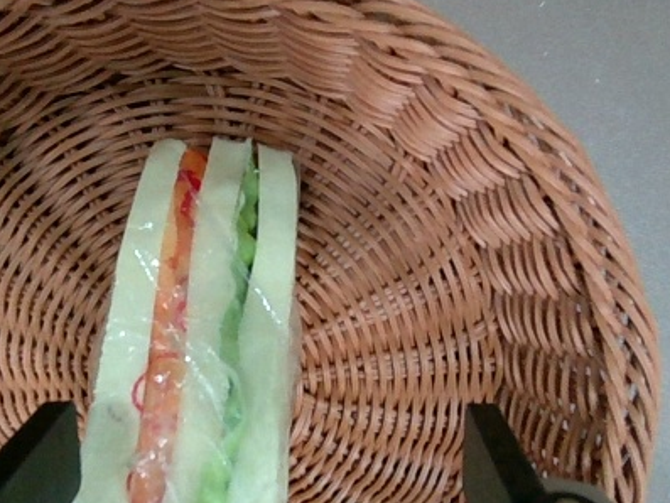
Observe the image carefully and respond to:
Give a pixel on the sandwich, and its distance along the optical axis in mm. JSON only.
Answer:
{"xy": [193, 380], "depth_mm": 167}

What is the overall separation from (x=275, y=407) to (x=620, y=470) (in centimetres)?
11.0

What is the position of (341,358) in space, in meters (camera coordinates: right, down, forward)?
(0.002, 0.038, 0.239)

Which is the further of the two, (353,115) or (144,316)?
(353,115)

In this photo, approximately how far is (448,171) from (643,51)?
0.082 metres

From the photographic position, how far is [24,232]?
23.3 centimetres

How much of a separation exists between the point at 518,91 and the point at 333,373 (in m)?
0.120

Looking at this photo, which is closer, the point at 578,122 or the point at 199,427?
the point at 199,427

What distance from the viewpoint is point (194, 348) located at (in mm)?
172

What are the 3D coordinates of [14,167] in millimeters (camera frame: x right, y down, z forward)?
(-115, -30, 230)

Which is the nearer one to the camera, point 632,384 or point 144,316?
point 144,316

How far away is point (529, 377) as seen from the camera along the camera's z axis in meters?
0.232

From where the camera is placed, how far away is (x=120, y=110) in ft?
0.724

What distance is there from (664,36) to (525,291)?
10.0cm

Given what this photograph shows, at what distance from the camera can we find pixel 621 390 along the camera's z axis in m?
0.197

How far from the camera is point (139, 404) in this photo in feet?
0.537

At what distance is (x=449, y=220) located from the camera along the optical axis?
0.229 meters

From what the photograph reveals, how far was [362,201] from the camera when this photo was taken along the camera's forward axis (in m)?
0.227
